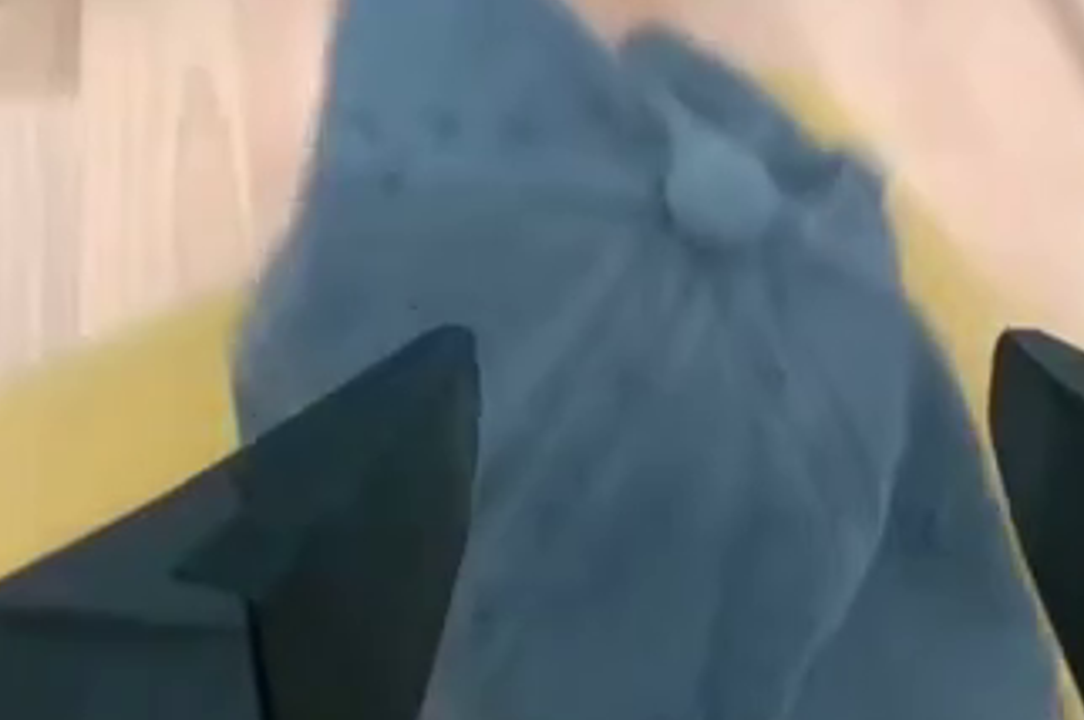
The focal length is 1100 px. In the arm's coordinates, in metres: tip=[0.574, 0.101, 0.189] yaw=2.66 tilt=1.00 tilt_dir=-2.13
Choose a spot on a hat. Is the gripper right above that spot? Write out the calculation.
Hat: pixel (668, 385)
Going straight down, the gripper lands at: (674, 548)
Error right in the image: about -0.001 m
Error up in the image: about 0.020 m
Image right, in the arm's axes = (cos(yaw), sin(yaw)) = (cos(2.66), sin(2.66)) = (-0.886, 0.463)
Image up, in the arm's axes = (-sin(yaw), cos(yaw)) = (-0.463, -0.886)
Move = error right * image right + error up * image up = -0.001 * (-0.886, 0.463) + 0.020 * (-0.463, -0.886) = (-0.008, -0.018) m
Goal = tip + move = (0.574, 0.101) + (-0.008, -0.018) = (0.566, 0.083) m
Length of the move = sqrt((-0.008)^2 + (-0.018)^2) = 0.01970 m
Lined up (within 0.02 m)? 0.01970 < 0.02, so yes
